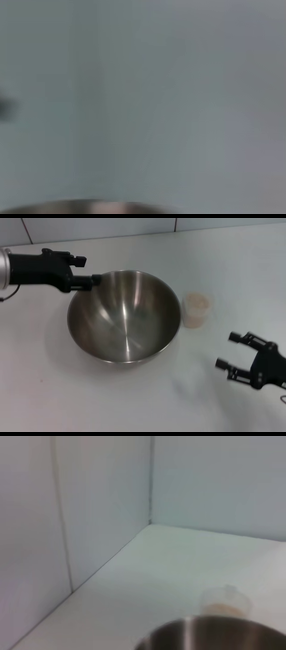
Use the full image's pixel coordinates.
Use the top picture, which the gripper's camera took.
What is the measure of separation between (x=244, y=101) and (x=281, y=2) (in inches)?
4.58

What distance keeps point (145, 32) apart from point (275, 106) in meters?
0.190

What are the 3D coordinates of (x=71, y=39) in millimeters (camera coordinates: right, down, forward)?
(-100, -95, 789)

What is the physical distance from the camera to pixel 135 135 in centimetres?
74.7

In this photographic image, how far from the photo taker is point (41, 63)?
83.1cm

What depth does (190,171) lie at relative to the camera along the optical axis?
2.312ft

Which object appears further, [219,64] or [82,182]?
[82,182]

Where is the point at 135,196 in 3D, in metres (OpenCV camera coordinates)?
(-0.010, 0.121, 0.763)

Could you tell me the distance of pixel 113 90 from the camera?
0.759 meters

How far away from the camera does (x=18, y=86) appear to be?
0.867 meters

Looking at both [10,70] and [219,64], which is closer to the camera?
[219,64]

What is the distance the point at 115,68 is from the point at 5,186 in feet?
1.004

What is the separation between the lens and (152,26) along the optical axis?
0.705 m

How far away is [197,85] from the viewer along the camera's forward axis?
0.679m

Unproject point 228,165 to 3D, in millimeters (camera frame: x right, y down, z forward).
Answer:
(100, 68, 672)

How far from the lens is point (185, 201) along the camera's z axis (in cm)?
71.5

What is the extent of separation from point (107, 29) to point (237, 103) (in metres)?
0.209

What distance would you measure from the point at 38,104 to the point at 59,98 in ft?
0.146

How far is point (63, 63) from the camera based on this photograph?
2.643ft

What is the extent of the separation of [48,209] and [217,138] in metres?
0.257

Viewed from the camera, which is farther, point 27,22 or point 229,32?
point 27,22
